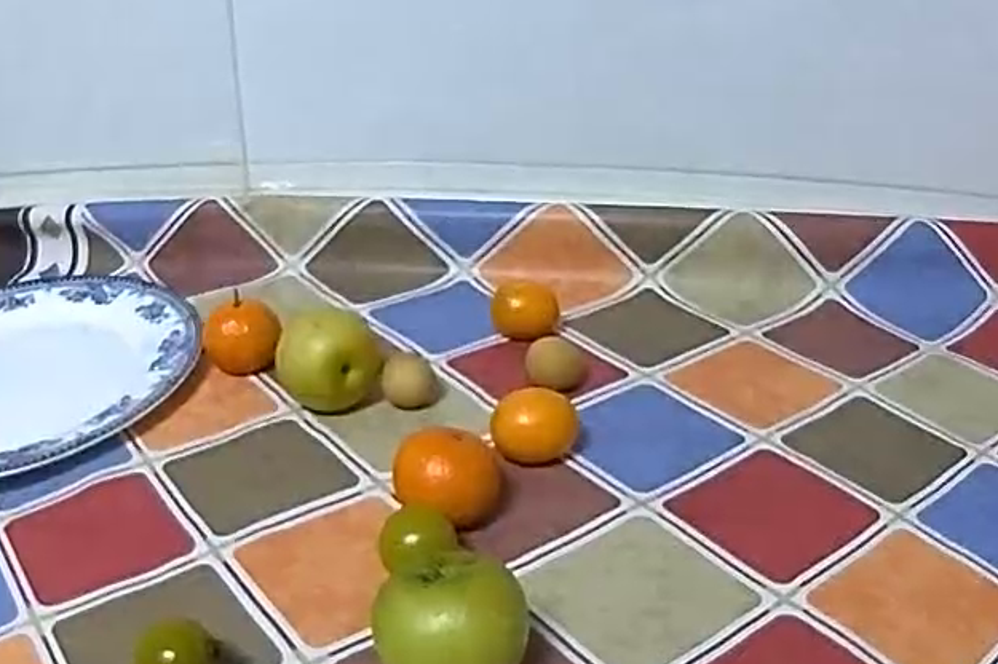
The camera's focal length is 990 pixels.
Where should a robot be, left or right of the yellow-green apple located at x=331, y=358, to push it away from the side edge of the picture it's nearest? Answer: left
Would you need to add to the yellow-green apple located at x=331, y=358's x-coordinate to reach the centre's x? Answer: yes
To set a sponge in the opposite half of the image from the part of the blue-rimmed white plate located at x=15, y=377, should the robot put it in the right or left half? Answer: right
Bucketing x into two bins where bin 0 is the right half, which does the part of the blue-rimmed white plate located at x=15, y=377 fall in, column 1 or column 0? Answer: column 1
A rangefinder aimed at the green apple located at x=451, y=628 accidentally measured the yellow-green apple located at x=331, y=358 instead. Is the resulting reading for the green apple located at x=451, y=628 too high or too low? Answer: too high
